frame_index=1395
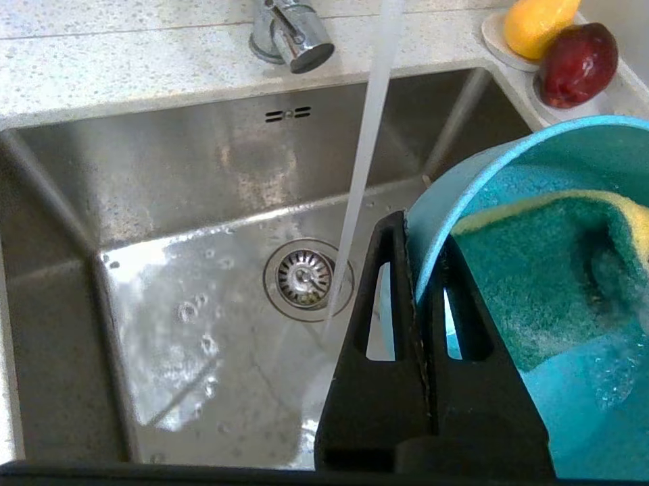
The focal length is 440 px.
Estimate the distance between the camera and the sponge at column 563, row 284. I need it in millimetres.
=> around 160 mm
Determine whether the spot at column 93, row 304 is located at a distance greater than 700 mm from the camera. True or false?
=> false
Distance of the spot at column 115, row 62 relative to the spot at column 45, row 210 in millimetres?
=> around 148 mm
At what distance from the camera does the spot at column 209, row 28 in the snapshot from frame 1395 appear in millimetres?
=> around 453 mm
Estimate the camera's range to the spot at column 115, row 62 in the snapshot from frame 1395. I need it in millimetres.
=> around 416 mm
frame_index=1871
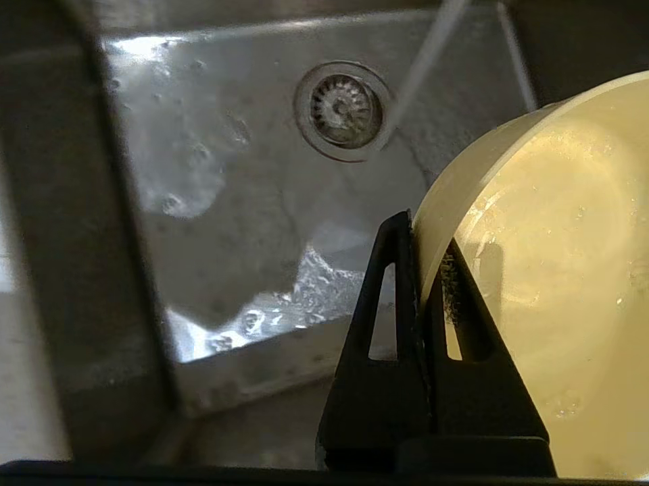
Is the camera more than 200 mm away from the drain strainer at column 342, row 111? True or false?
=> true
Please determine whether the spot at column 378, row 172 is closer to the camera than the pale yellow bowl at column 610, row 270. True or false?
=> false
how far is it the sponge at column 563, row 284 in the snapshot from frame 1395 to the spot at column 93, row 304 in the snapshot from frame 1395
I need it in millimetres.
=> around 484 mm
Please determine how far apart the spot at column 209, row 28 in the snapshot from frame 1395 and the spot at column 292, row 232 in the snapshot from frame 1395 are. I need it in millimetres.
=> around 262 mm
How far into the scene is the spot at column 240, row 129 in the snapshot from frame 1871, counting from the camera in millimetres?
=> around 480 mm
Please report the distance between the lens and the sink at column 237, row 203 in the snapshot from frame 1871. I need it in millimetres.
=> around 473 mm
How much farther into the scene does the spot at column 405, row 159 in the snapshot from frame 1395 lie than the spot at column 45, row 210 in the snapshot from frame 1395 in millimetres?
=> around 173 mm
